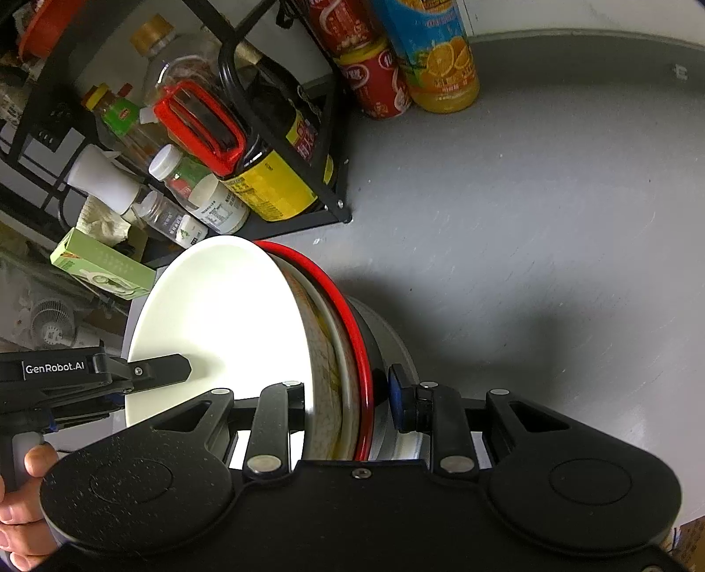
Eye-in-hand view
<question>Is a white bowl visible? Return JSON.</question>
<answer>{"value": true}</answer>
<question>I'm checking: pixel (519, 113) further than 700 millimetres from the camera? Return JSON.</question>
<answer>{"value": false}</answer>
